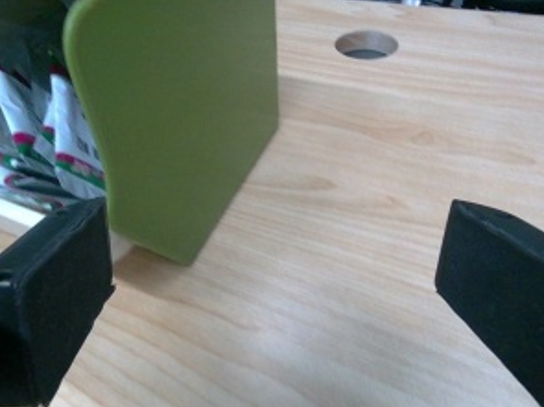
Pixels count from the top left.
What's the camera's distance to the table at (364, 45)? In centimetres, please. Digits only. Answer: 36.2
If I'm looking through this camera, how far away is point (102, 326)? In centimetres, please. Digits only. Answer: 17.4
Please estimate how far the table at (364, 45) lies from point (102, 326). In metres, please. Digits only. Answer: 0.314
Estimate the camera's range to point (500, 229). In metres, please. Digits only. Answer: 0.083
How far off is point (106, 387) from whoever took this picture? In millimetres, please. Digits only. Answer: 156
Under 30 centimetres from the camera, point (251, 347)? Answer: Yep.
